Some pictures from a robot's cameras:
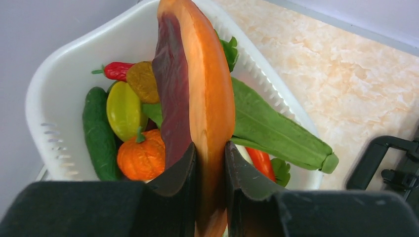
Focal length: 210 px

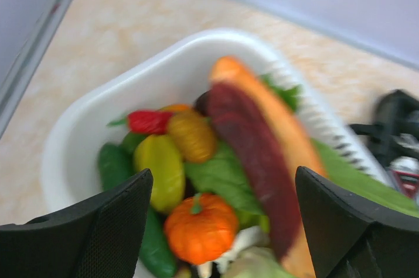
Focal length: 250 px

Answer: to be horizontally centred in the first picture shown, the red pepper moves right.
